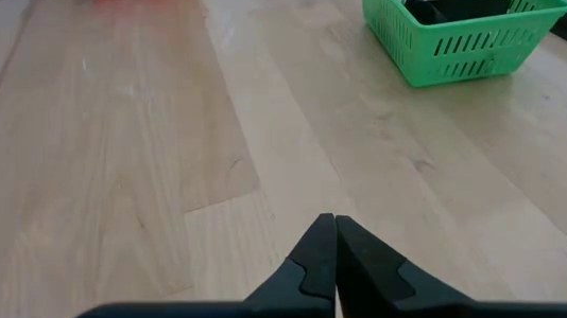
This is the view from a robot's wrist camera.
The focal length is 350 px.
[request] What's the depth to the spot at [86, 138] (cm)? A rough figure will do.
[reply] It's about 26 cm away.
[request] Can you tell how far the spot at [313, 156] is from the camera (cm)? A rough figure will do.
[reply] I'd estimate 22 cm.
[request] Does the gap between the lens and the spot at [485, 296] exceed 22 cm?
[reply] nope
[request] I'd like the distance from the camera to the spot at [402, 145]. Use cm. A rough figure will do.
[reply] Close to 22 cm.
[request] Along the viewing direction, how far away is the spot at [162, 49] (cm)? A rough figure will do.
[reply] That's 34 cm.
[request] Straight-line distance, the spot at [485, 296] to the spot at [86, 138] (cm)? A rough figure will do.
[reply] The distance is about 27 cm.
